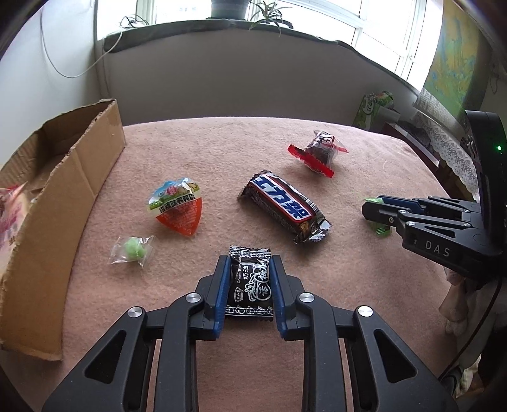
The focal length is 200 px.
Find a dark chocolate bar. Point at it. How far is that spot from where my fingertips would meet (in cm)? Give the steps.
Where the fingertips would meet: at (249, 261), depth ≈ 13.1 cm
Dark chocolate bar: at (284, 206), depth ≈ 14.7 cm
Forward = object depth − fingertip depth = 14.7 − 13.1 = 1.6 cm
Right of the fingertips ≈ 2.6 cm
Down from the fingertips ≈ -3.8 cm
Distance = √(forward² + right² + down²) = √(1.6² + 2.6² + (-3.8)²) = 4.9 cm
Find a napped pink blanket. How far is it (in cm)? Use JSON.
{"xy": [190, 143], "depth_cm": 21.4}
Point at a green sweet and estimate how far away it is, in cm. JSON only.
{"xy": [133, 250], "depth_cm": 11.2}
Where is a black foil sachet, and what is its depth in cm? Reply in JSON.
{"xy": [250, 282], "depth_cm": 10.9}
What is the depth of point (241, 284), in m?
0.108
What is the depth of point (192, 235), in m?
0.140
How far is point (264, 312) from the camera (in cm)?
10.1
